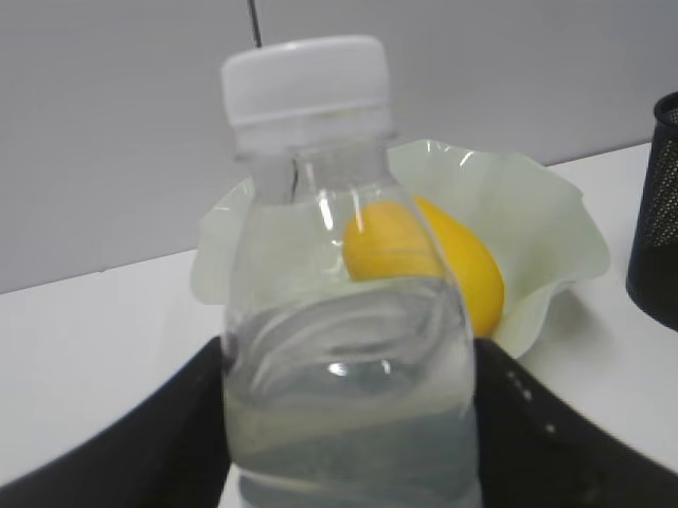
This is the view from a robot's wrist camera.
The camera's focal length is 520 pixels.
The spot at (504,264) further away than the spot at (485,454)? Yes
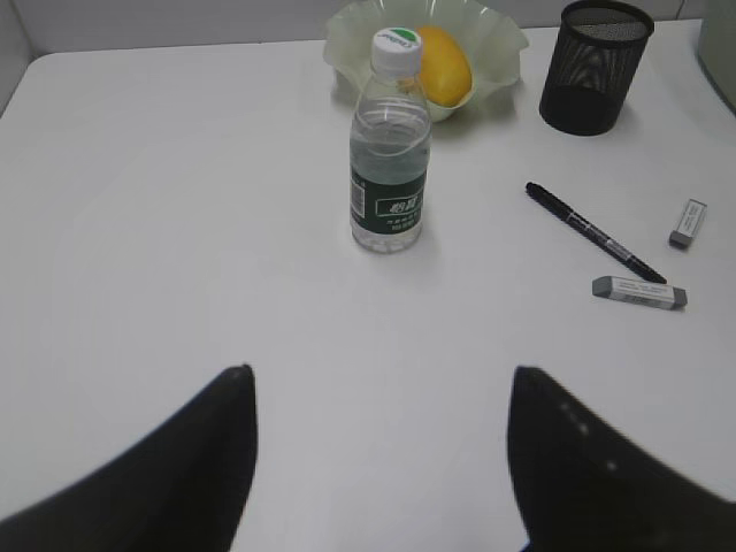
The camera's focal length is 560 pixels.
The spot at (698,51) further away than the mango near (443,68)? Yes
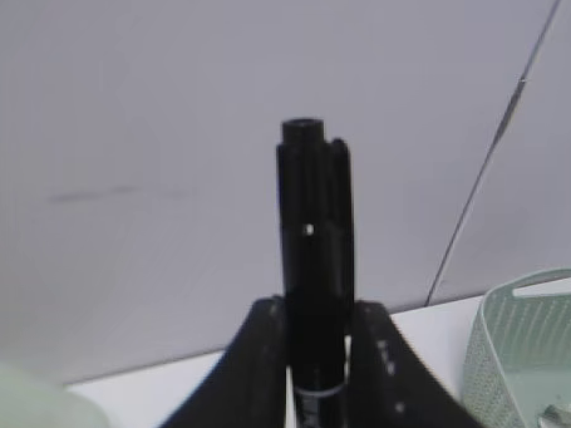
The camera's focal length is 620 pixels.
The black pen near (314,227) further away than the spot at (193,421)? Yes
